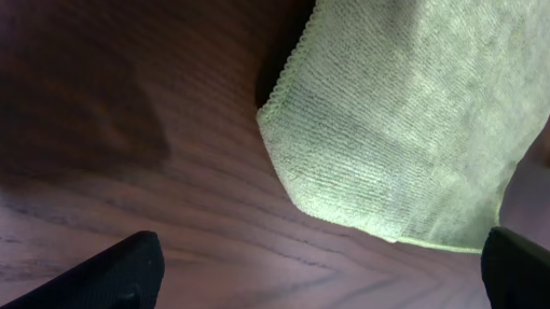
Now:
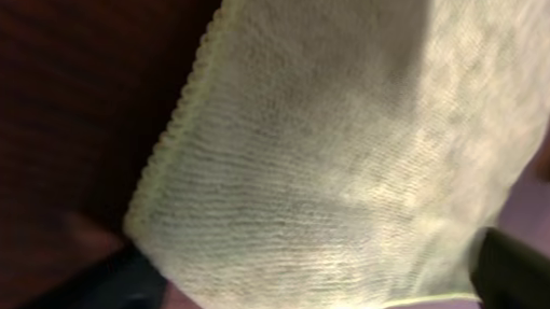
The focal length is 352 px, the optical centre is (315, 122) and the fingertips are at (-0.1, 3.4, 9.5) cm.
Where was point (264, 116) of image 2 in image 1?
[342, 55]
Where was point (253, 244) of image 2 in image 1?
[330, 143]
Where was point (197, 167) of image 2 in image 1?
[306, 77]
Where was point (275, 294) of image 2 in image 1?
[337, 189]
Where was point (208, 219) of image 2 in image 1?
[308, 114]
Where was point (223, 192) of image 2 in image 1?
[315, 99]
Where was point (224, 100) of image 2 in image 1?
[324, 36]
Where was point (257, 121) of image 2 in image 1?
[337, 57]
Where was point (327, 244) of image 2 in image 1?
[372, 163]
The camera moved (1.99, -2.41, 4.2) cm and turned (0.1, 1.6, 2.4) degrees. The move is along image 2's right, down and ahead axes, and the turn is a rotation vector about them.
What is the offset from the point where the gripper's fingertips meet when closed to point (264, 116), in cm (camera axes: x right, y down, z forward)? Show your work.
In image 1: (342, 55)
Lens distortion: small
With the camera's turn undone = (342, 55) rotated by (-0.1, -1.6, -2.4) degrees = (329, 55)
Parallax in x = 329 - 264 = 65 px
Pixels from centre = 329 - 315 = 14 px
Depth = (focal length * move right - pixels from centre * move ahead) / parallax = (352 * 1.99 - 14 * 4.2) / 65 = (700.48 - 58.8) / 65 = 641.68 / 65 = 9.9 cm
Right of the camera = (x - centre x) * depth / focal length = (264 - 315) * 9.9 / 352 = -1.4 cm
Down from the camera = (y - centre y) * depth / focal length = (116 - 122) * 9.9 / 352 = -0.2 cm
From the fingertips = (right, down, depth) - fingertips = (-1.4, -0.2, 9.9) - (-0.1, 3.4, 9.5) = (-1.3, -3.6, 0.4) cm
Would the fingertips close on that exact spot? no
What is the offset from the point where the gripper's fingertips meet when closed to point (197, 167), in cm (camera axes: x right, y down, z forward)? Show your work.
In image 1: (306, 77)
Lens distortion: small
With the camera's turn undone = (306, 77) rotated by (-0.1, -1.6, -2.4) degrees = (294, 78)
Parallax in x = 294 - 197 = 97 px
Pixels from centre = 294 - 315 = -21 px
Depth = (focal length * move right - pixels from centre * move ahead) / parallax = (352 * 1.99 - (-21) * 4.2) / 97 = (700.48 - (-88.2)) / 97 = 788.68 / 97 = 8.1 cm
Right of the camera = (x - centre x) * depth / focal length = (197 - 315) * 8.1 / 352 = -2.7 cm
Down from the camera = (y - centre y) * depth / focal length = (167 - 122) * 8.1 / 352 = 1.0 cm
From the fingertips = (right, down, depth) - fingertips = (-2.7, 1.0, 8.1) - (-0.1, 3.4, 9.5) = (-2.6, -2.4, -1.4) cm
Would the fingertips close on that exact spot? no
